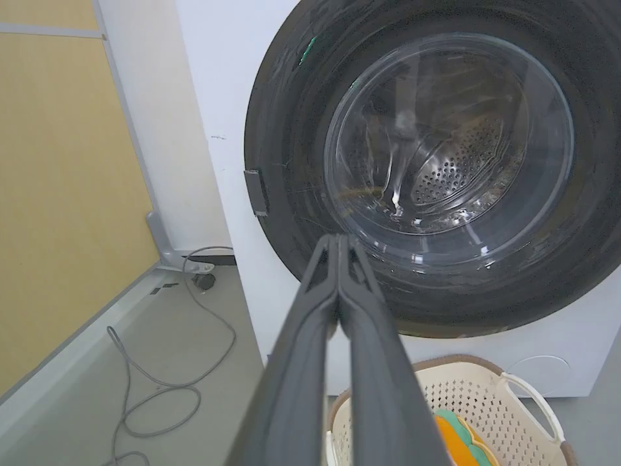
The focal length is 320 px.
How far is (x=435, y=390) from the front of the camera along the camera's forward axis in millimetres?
521

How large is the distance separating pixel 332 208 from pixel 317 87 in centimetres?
16.4

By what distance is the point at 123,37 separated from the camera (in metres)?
0.870

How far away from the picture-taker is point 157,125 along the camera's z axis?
0.980 meters

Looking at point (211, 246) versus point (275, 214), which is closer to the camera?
point (275, 214)

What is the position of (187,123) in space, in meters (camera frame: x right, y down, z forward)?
(-0.359, -0.322, 0.957)

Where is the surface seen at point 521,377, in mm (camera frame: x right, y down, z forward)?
(374, 259, 521)

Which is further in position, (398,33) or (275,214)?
(275,214)

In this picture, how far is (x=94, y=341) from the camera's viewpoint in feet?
3.038

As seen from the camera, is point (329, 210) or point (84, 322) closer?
point (329, 210)

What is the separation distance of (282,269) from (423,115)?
0.304m

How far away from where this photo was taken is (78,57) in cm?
79.7

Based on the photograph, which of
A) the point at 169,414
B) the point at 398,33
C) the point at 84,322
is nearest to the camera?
the point at 398,33

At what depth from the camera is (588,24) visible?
25.2 centimetres

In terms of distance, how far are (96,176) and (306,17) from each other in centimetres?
80.8

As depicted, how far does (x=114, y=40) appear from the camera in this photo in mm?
878

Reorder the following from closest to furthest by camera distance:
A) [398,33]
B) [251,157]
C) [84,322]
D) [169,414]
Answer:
[398,33] → [251,157] → [169,414] → [84,322]

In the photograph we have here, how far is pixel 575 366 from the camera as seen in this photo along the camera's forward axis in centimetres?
49.2

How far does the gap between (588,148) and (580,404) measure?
0.525 meters

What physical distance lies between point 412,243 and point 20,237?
0.814 meters

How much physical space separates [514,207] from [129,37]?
102.4 centimetres

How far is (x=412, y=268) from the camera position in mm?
455

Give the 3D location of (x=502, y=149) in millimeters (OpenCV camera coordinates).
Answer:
(259, -113, 397)
